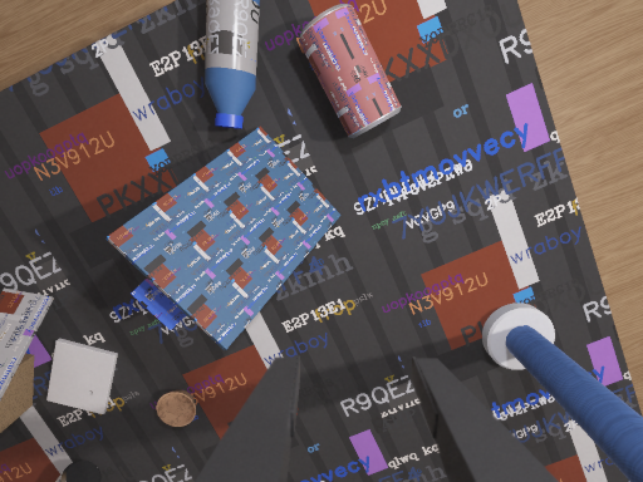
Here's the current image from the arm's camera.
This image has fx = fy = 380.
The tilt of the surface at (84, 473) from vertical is 0 degrees.
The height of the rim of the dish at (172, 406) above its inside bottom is 1.2 centimetres.
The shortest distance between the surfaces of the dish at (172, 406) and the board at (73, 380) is 7.2 centimetres.
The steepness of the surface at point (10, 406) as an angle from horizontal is 90 degrees.
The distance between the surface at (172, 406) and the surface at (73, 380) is 13.9 centimetres.
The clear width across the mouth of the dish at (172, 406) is 5.1 centimetres.
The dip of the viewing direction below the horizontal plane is 77 degrees.
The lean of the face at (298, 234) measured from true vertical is 46 degrees.
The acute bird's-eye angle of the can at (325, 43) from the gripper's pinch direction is 61 degrees.
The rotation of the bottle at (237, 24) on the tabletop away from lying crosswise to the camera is 85 degrees.
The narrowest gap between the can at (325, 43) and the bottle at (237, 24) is 4.6 centimetres.
